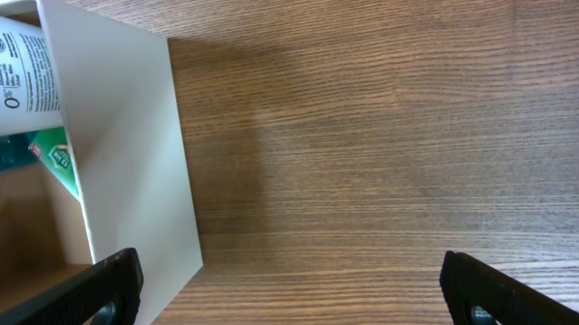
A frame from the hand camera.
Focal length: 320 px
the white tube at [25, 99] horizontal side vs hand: left
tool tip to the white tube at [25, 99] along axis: 0.068 metres
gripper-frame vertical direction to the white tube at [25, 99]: up
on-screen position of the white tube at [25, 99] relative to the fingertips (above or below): above
